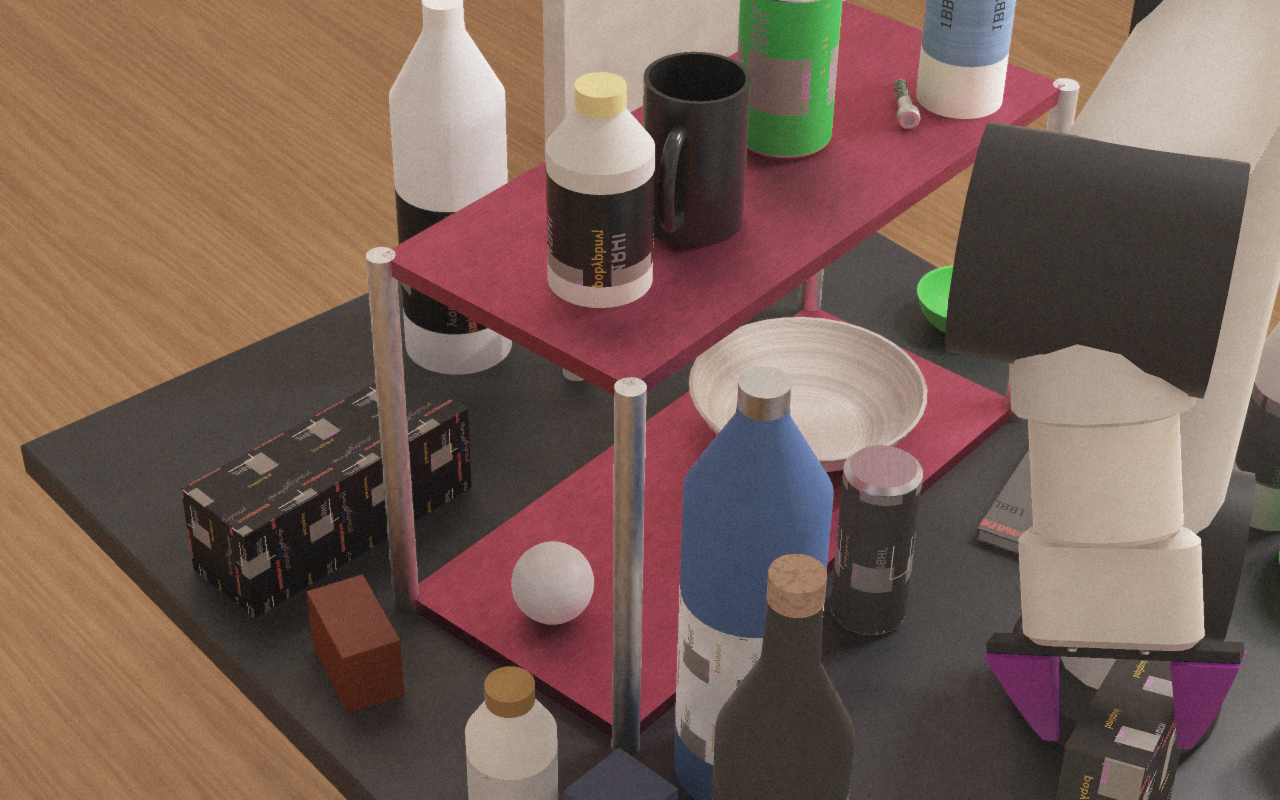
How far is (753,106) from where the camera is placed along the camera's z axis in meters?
1.38

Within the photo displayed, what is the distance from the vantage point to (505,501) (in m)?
1.57

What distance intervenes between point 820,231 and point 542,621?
0.33 m

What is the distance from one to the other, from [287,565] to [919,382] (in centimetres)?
49.7

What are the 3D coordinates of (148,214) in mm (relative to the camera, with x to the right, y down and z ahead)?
(-735, -277, 3135)

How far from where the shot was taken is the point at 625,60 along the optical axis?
2.98m

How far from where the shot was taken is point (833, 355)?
5.461ft

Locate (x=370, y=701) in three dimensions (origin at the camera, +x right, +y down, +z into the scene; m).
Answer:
(-0.180, 0.201, 1.400)

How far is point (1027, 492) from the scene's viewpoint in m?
1.57

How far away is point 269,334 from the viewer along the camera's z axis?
289.7 cm

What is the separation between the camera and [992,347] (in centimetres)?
96.2

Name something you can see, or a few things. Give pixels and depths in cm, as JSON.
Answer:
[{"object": "mug", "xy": [697, 145], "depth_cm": 127.0}, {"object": "bottle", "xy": [786, 703], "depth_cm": 109.6}]

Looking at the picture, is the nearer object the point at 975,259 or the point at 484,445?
the point at 975,259

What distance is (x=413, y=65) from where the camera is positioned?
1.56 meters

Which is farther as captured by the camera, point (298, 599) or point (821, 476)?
point (298, 599)

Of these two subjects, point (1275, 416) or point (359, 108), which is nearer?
point (1275, 416)

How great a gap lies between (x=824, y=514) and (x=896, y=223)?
198.3 centimetres

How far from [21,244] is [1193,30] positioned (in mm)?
2385
